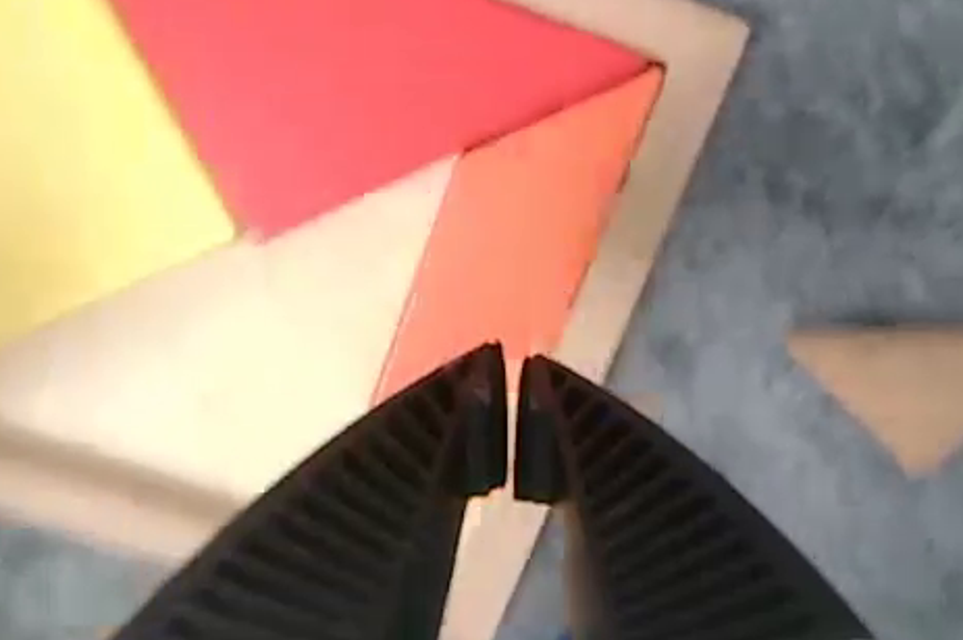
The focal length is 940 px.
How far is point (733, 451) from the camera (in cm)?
17.1
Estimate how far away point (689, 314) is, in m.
0.164
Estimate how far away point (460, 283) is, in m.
0.152
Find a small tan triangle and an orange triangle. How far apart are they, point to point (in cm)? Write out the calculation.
Small tan triangle: pixel (928, 383), depth ≈ 15.7 cm
Orange triangle: pixel (525, 229), depth ≈ 15.0 cm
Gap in the image plane ≈ 7.1 cm
Depth gap = 15.7 - 15.0 = 0.7 cm
Distance = √(gap in the image plane² + depth gap²) = √(7.1² + 0.7²) = 7.1 cm
